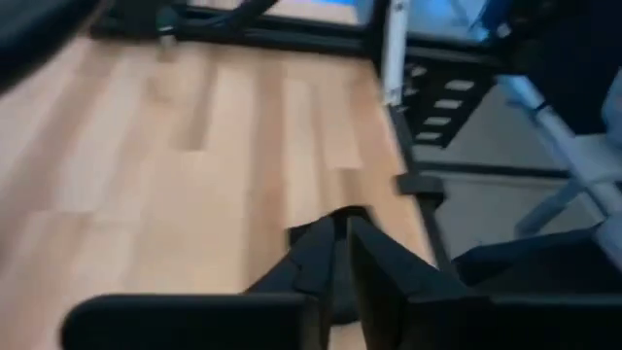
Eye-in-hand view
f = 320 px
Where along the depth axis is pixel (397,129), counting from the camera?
Close to 41.5 centimetres.
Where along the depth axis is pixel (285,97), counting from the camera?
Close to 41.8 centimetres.
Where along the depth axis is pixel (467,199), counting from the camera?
Close to 147.8 centimetres.
